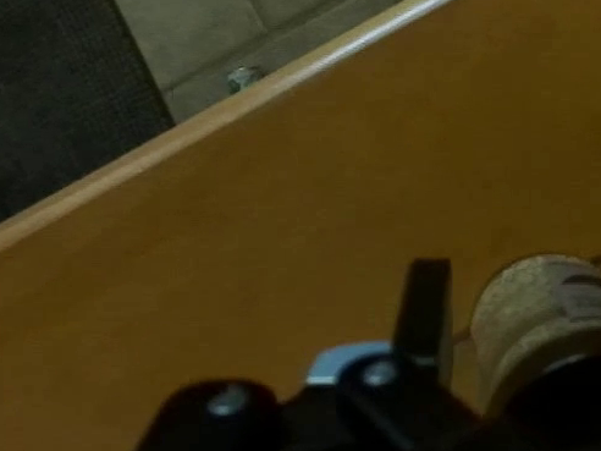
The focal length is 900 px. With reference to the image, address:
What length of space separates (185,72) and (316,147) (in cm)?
92.7

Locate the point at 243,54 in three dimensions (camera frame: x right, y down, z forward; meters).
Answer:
(-0.066, -0.210, 1.130)

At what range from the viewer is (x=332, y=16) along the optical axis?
1.10 meters

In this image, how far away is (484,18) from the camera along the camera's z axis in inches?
9.12

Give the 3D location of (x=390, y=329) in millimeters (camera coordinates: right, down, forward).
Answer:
(25, 28, 248)

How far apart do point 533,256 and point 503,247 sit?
0.036 feet

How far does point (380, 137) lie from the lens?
24.1 centimetres

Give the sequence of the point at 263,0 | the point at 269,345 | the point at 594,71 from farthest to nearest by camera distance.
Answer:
the point at 263,0 > the point at 269,345 > the point at 594,71

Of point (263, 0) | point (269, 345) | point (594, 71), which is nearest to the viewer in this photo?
point (594, 71)

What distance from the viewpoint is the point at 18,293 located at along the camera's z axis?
0.27 metres

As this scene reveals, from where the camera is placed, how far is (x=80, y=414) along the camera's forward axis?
0.875ft

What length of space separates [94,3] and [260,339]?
979 millimetres

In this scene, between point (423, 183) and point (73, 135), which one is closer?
point (423, 183)

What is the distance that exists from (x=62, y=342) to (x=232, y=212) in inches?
2.31

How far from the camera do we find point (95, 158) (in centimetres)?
117.5

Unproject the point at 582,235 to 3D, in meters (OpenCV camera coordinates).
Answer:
(0.076, 0.003, 0.235)

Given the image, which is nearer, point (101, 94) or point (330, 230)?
point (330, 230)

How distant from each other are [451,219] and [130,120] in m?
0.96

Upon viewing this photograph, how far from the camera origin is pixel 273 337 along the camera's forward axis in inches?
10.00

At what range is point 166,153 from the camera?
0.828ft

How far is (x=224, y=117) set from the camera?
0.815 ft

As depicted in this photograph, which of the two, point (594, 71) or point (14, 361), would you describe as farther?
point (14, 361)

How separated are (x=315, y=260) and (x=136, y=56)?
95.2 cm
